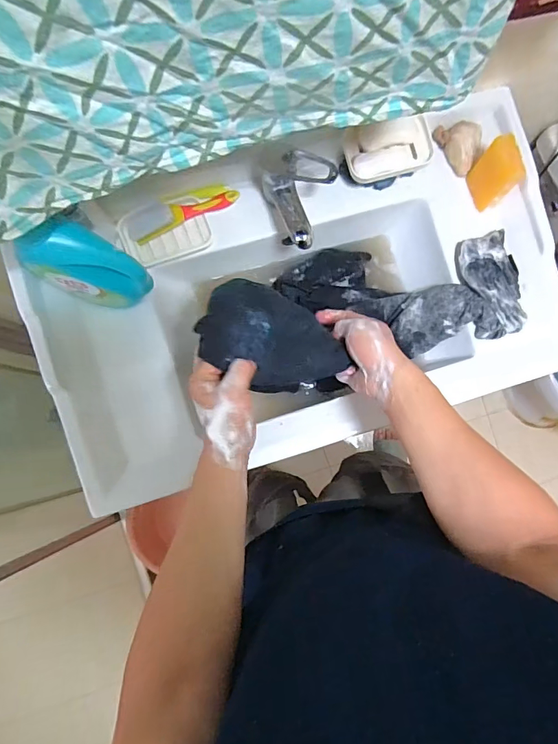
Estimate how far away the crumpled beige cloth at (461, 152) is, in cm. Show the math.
Edges: (461, 120), (461, 178)
Real span parallel to the image plane: about 9.5 cm
Span in pixels = 178 - 120 = 58 px
Focal length: about 430 px
Distance = focal length * real span / span in pixels = 430 * 9.5 / 58 = 70.4 cm
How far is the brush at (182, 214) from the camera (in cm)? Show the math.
Edges: (136, 239), (239, 193)
Real span parallel to the image plane: about 17.3 cm
Span in pixels = sqrt((239 - 136)^2 + (239 - 193)^2) = 113 px
Distance = focal length * real span / span in pixels = 430 * 17.3 / 113 = 65.8 cm
